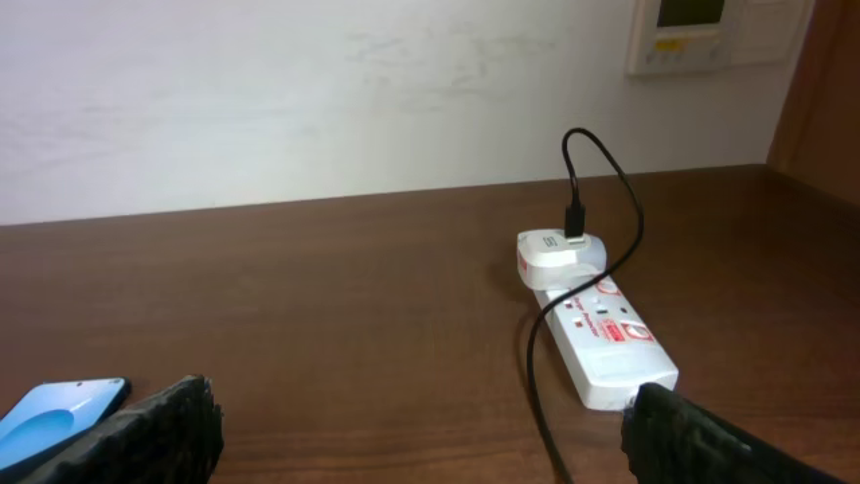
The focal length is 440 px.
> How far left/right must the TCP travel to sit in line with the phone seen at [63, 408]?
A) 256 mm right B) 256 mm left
B)
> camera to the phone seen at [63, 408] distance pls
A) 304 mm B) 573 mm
A)
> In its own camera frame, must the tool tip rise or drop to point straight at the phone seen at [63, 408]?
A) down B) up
A)
